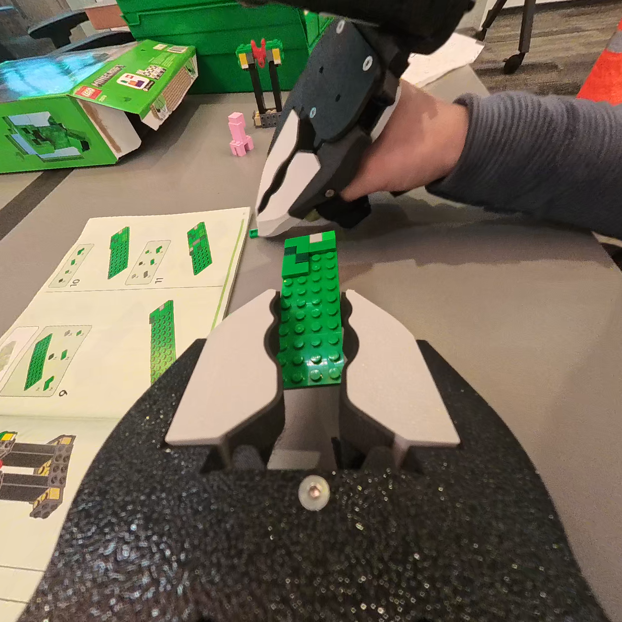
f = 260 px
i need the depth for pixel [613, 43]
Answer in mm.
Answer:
1002
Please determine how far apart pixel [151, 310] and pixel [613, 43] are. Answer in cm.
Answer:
182.8
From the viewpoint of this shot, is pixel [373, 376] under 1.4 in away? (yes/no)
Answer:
no
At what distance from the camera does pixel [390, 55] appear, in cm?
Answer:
12.6
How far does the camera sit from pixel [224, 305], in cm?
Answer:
20.0
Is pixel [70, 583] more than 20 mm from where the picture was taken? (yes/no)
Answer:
yes
